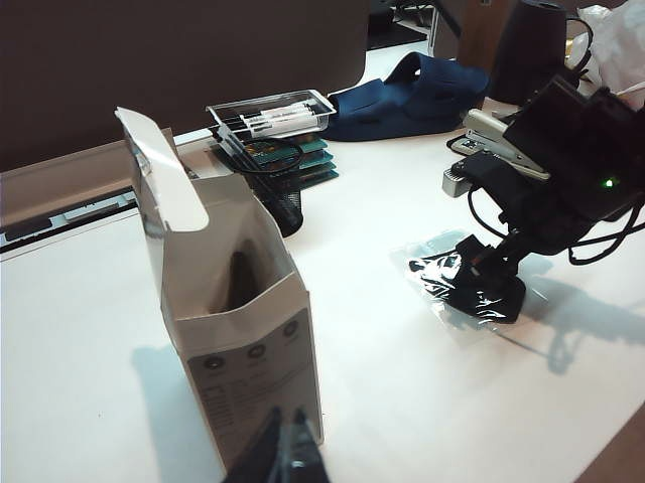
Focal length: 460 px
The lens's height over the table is 0.36m.
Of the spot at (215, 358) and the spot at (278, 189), the spot at (215, 358) is higher.
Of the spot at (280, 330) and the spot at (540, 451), the spot at (280, 330) is higher.
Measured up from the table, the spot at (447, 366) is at 0.00m.
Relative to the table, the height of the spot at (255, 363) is 0.14m.
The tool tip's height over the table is 0.27m.
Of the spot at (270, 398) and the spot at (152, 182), the spot at (152, 182) is higher.
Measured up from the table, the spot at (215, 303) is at 0.09m.
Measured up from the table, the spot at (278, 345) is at 0.15m.
